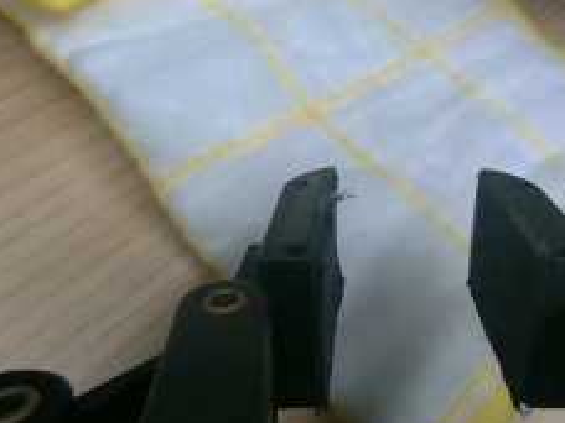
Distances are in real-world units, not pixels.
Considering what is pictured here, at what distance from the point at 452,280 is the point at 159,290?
0.07 m

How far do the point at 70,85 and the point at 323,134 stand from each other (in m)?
0.07

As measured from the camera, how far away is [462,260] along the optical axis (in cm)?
13.2

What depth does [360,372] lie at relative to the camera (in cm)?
11.7

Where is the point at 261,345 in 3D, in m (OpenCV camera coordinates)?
(-0.002, 0.016, 0.064)

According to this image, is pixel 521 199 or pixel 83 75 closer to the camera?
pixel 521 199

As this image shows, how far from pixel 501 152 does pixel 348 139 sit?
45 mm

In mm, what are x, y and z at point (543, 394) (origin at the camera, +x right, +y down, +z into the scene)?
(38, 27, 74)

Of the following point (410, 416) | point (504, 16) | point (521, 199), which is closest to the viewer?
point (521, 199)

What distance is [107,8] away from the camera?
0.15 m

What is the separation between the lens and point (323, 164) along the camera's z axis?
13.8cm

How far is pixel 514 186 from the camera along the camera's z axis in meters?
0.09

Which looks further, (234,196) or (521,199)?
(234,196)

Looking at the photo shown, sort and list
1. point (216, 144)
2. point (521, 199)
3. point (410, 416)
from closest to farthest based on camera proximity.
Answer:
point (521, 199), point (410, 416), point (216, 144)

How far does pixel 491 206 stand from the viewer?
0.287 feet

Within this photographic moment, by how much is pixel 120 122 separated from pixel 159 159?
1.4 cm

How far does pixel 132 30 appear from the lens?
0.15 meters

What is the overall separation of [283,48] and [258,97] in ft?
0.07

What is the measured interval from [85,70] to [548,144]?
127 mm

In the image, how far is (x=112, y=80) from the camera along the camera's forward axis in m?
0.13

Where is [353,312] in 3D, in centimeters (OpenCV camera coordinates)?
(1.7, 2.4, 12.4)

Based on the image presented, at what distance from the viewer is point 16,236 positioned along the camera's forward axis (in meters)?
0.13

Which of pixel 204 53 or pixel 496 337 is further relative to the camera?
pixel 204 53
